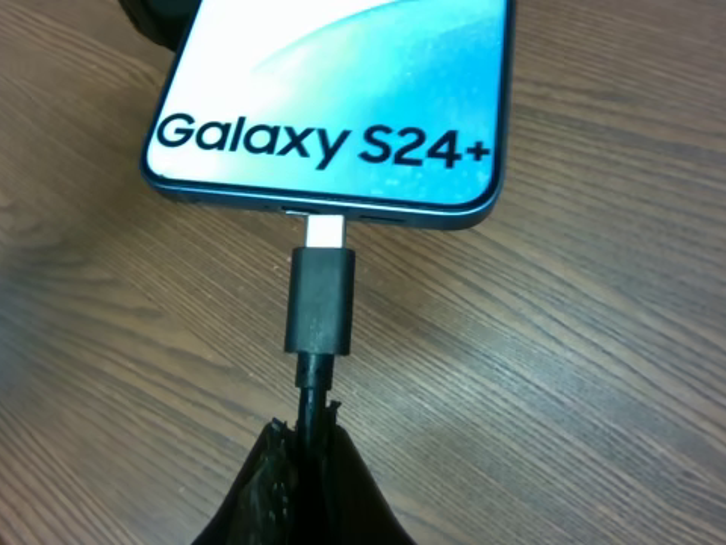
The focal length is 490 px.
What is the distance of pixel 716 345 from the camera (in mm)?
280

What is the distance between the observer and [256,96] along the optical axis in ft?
0.336

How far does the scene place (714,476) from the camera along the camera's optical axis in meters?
0.263

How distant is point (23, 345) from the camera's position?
0.347 meters

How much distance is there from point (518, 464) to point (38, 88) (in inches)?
19.45

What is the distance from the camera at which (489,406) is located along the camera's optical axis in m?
0.288

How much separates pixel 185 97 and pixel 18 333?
1.131 ft

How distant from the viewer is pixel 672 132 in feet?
1.048

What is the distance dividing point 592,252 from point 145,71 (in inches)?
14.78

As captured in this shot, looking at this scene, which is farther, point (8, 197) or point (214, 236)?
point (8, 197)

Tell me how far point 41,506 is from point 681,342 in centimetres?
40.8

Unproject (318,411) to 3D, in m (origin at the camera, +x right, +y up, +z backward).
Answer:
(-0.008, -0.024, -0.086)

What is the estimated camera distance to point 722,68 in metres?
0.327

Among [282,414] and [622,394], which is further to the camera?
[282,414]

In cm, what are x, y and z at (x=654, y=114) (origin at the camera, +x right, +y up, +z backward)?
(18.2, 10.0, -32.5)

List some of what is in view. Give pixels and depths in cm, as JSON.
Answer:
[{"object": "charger", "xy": [318, 385], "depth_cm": 8.7}]

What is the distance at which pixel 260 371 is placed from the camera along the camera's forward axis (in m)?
0.314

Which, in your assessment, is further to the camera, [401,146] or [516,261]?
[516,261]
